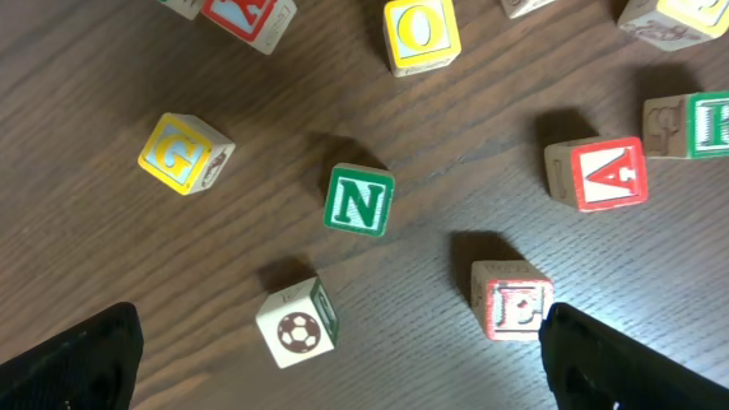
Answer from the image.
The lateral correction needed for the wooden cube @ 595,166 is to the right.
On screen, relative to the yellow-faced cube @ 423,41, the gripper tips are lower.
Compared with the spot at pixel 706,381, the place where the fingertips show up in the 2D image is higher.
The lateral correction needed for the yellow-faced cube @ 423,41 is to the right.
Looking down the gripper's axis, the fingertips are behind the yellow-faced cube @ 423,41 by 121 mm.
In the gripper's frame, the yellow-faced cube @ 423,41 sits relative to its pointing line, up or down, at 47 mm up.
